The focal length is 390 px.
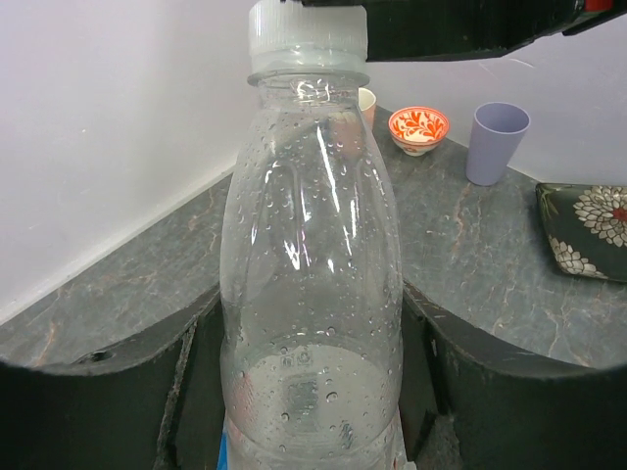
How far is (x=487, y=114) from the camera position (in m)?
0.646

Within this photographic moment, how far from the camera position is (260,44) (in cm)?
9.4

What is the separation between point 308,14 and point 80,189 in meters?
0.633

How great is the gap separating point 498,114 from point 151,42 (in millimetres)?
565

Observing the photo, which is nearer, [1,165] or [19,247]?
[1,165]

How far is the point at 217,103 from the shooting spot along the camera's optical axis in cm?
70.2

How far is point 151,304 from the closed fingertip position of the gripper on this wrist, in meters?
0.522

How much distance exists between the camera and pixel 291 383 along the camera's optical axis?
94 mm

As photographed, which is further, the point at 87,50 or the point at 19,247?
the point at 19,247

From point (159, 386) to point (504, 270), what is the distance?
0.603 metres

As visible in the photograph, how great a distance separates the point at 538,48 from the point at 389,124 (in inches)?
10.61

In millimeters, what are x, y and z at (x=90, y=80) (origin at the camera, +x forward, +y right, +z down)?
(533, -322, -219)

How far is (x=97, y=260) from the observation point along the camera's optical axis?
2.153 feet

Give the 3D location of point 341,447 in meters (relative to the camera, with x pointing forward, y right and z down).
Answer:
(0.098, 0.006, 0.054)

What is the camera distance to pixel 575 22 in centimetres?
11.5

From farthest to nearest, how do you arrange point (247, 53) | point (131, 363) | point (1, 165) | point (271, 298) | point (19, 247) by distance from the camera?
point (247, 53)
point (19, 247)
point (1, 165)
point (271, 298)
point (131, 363)

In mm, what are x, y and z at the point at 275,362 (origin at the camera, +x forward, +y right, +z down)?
(94, -11, 31)

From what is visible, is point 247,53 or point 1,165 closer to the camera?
point 1,165

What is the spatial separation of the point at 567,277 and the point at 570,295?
1.20 inches

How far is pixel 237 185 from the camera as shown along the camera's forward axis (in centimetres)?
10.0

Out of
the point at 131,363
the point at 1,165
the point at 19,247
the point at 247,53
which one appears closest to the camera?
the point at 131,363

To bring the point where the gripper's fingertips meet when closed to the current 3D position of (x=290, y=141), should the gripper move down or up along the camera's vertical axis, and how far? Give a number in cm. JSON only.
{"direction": "up", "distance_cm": 4.2}

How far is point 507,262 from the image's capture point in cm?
59.6

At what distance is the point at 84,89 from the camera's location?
1.749ft

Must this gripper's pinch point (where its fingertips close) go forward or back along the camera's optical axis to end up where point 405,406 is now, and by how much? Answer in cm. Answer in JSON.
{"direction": "back", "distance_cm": 2.6}

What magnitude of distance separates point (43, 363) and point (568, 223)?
2.729ft

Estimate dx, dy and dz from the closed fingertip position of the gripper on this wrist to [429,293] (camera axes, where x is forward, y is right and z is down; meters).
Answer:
(0.424, 0.166, 0.067)
